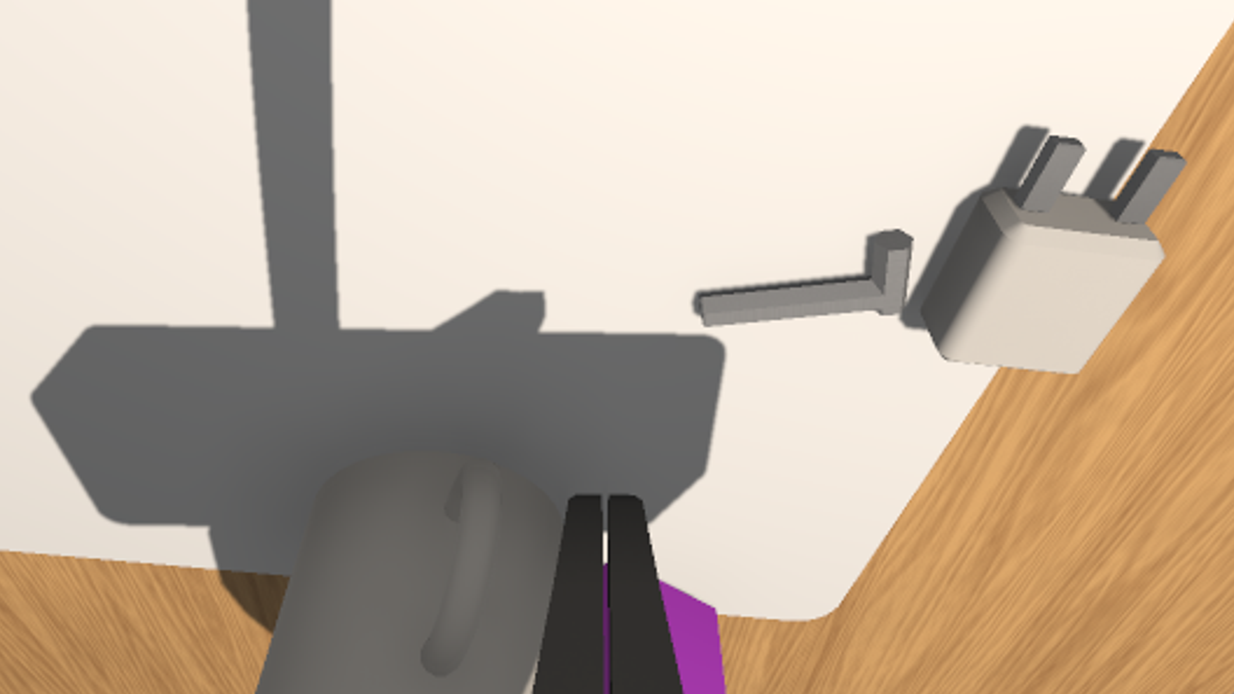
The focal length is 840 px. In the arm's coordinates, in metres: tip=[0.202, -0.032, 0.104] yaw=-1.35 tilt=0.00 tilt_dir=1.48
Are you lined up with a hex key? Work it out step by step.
Hex key: pixel (821, 293)
Where the gripper would land: (602, 221)
Error right in the picture ~ 0.054 m
Error up in the picture ~ -0.016 m
Picture right, in the arm's axes = (cos(yaw), sin(yaw)) = (cos(-1.35), sin(-1.35)) = (0.219, -0.976)
Picture up, in the arm's axes = (-sin(yaw), cos(yaw)) = (0.976, 0.219)
Move = error right * picture right + error up * picture up = 0.054 * (0.219, -0.976) + (-0.016) * (0.976, 0.219) = (-0.004, -0.056) m
Goal = tip + move = (0.202, -0.032) + (-0.004, -0.056) = (0.198, -0.088) m
Distance to move = sqrt((-0.004)**2 + (-0.056)**2) = 0.056 m
Lined up (within 0.02 m)? 0.056 >= 0.02, so no
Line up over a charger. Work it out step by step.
Charger: pixel (1048, 265)
Where the gripper would land: (602, 221)
Error right in the picture ~ 0.094 m
Error up in the picture ~ 0.005 m (as if seen from straight overhead; perspective puts the point's pixel below the landing spot)
Picture right, in the arm's axes = (cos(yaw), sin(yaw)) = (cos(-1.35), sin(-1.35)) = (0.219, -0.976)
Picture up, in the arm's axes = (-sin(yaw), cos(yaw)) = (0.976, 0.219)
Move = error right * picture right + error up * picture up = 0.094 * (0.219, -0.976) + 0.005 * (0.976, 0.219) = (0.025, -0.091) m
Goal = tip + move = (0.202, -0.032) + (0.025, -0.091) = (0.227, -0.123) m
Distance to move = sqrt(0.025**2 + (-0.091)**2) = 0.094 m
Already lined up (within 0.02 m)? 0.094 >= 0.02, so no
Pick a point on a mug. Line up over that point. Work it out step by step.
Mug: pixel (384, 655)
Where the gripper would land: (602, 221)
Error right in the picture ~ -0.052 m
Error up in the picture ~ -0.087 m
Picture right, in the arm's axes = (cos(yaw), sin(yaw)) = (cos(-1.35), sin(-1.35)) = (0.219, -0.976)
Picture up, in the arm's axes = (-sin(yaw), cos(yaw)) = (0.976, 0.219)
Move = error right * picture right + error up * picture up = -0.052 * (0.219, -0.976) + (-0.087) * (0.976, 0.219) = (-0.096, 0.032) m
Goal = tip + move = (0.202, -0.032) + (-0.096, 0.032) = (0.106, 0.000) m
Distance to move = sqrt((-0.096)**2 + 0.032**2) = 0.101 m
Already lined up (within 0.02 m)? 0.101 >= 0.02, so no
